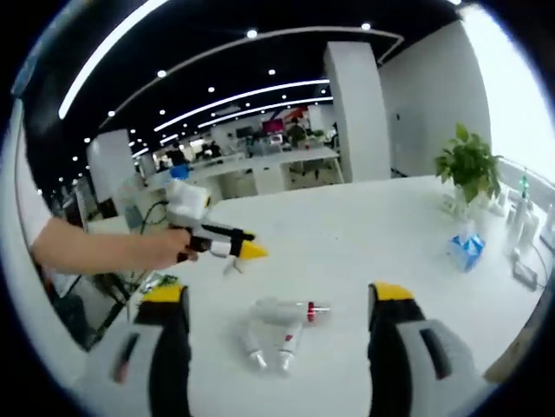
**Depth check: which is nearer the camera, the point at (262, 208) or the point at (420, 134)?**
the point at (262, 208)

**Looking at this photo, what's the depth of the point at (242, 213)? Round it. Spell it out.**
ninety-seven centimetres

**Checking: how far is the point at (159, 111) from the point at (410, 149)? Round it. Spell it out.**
five hundred seventy centimetres

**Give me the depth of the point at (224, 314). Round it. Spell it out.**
thirty-eight centimetres

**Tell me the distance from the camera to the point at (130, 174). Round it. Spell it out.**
three hundred twenty-six centimetres

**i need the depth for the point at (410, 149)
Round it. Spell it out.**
two hundred thirty-nine centimetres

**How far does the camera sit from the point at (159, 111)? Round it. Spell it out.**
three hundred fifty-three centimetres

